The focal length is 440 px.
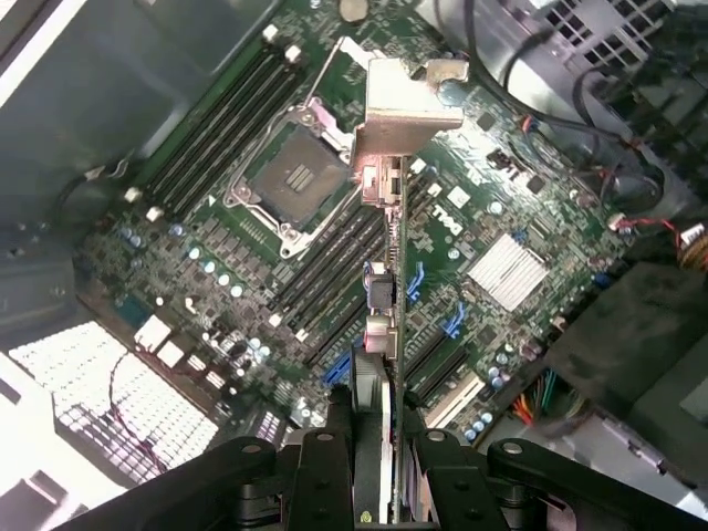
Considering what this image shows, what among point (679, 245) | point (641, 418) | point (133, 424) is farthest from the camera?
point (679, 245)

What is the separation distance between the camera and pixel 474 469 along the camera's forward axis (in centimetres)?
8.9

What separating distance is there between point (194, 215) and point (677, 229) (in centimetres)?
33.6

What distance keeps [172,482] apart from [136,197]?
0.869 ft

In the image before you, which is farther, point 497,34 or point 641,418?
point 497,34

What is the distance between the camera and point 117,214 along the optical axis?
0.321 meters

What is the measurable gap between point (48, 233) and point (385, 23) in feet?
0.876

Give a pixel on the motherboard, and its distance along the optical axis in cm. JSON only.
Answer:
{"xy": [221, 278], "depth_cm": 31.7}

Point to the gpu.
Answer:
(388, 254)

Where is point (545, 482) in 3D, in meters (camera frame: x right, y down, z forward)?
(0.040, 0.044, 0.088)

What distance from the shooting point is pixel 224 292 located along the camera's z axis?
1.072 feet

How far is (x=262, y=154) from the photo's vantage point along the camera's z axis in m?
0.315

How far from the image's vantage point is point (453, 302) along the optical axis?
32.7 cm

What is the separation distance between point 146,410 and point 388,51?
0.287 m

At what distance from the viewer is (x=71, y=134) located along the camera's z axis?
0.753ft

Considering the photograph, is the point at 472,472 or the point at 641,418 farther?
the point at 641,418

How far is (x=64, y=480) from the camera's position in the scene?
0.183 m

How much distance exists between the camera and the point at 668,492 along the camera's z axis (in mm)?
197

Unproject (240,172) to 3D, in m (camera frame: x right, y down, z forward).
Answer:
(-0.081, -0.071, 0.314)

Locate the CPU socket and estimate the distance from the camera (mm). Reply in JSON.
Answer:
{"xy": [289, 173], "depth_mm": 316}
